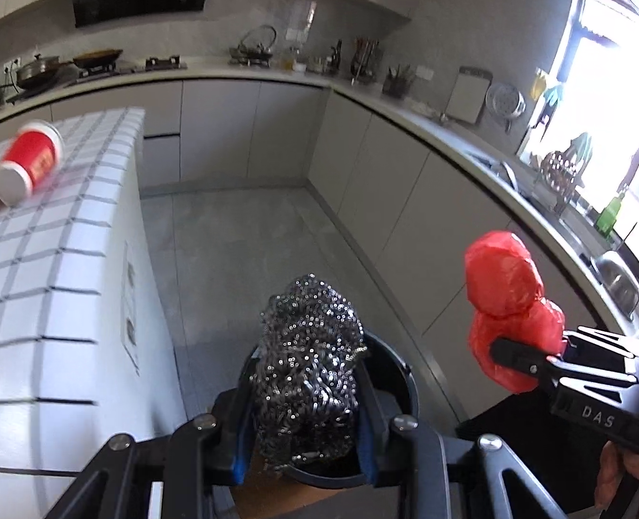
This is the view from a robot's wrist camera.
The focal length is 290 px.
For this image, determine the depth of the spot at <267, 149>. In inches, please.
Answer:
It's about 68.1 in away.
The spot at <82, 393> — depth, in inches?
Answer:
That's 3.9 in.
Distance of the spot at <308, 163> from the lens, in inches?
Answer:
About 75.8 in.
